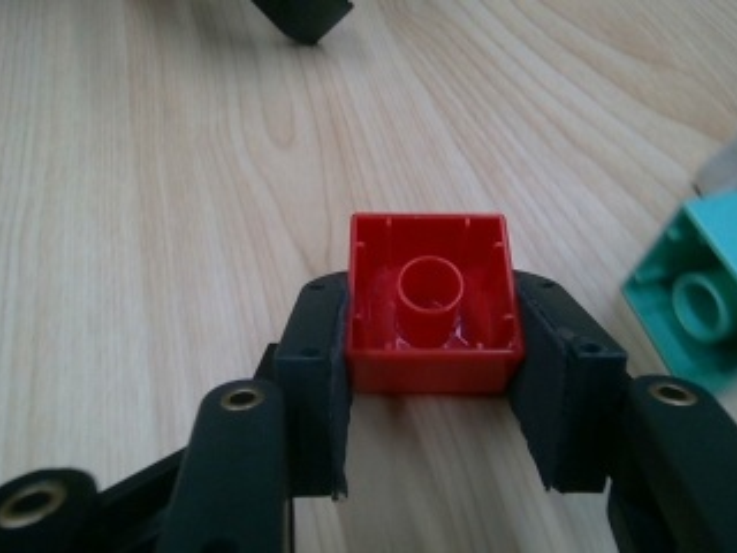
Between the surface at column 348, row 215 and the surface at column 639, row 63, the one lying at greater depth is the surface at column 639, row 63.
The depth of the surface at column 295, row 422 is 0.068 m.
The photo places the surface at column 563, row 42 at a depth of 0.172 m.
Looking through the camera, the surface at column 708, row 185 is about 0.128 m away.
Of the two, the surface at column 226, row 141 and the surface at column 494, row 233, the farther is the surface at column 226, row 141.
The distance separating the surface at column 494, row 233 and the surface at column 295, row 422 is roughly 0.047 m.
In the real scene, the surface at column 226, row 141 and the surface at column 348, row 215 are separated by 0.047 m, point to point.
